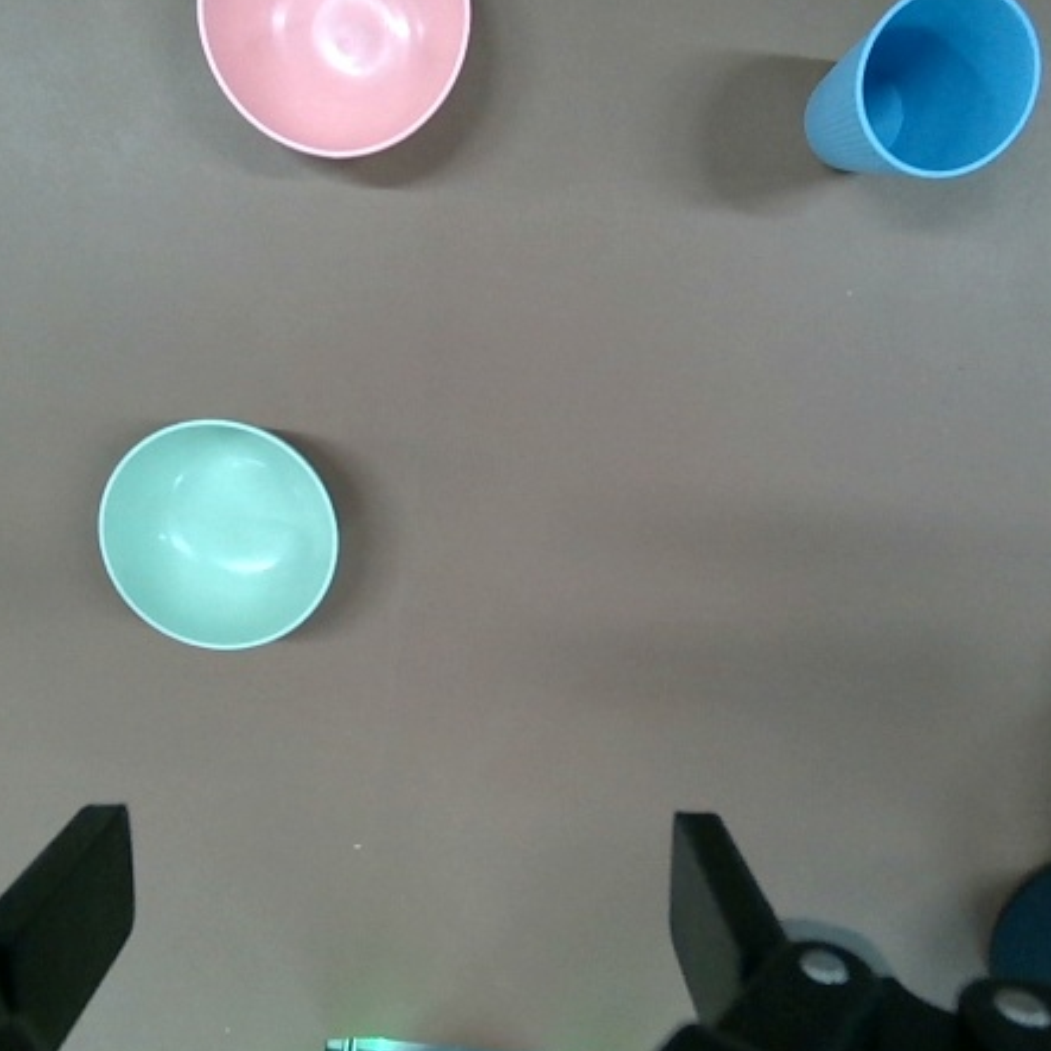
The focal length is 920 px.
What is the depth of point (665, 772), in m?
0.60
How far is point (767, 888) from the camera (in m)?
0.62
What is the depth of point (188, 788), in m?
0.61
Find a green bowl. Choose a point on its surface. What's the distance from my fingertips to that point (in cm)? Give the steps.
Where the fingertips would meet: at (410, 831), depth: about 16.4 cm
Green bowl: at (219, 527), depth: about 56.7 cm
Forward = object depth - fingertip depth = 56.7 - 16.4 = 40.3 cm
Right of the fingertips: about -14.5 cm
Down from the fingertips: about -4.1 cm
Total distance = sqrt(forward^2 + right^2 + down^2) = sqrt(40.3^2 + (-14.5)^2 + (-4.1)^2) = 43.0 cm
